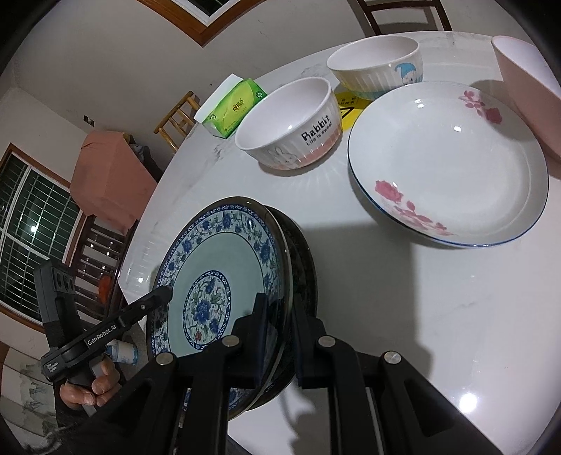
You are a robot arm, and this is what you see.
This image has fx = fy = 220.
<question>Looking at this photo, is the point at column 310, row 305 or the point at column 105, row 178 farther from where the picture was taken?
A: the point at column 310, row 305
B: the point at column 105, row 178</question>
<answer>B</answer>
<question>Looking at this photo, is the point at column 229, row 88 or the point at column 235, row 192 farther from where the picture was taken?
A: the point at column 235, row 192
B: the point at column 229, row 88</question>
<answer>B</answer>
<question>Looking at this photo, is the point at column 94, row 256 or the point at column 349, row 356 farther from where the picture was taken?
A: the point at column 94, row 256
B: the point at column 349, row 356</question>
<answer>A</answer>
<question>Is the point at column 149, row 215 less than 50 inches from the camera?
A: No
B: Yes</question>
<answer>B</answer>
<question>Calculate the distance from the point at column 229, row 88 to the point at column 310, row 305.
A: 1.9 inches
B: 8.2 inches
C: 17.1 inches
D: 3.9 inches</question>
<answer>C</answer>
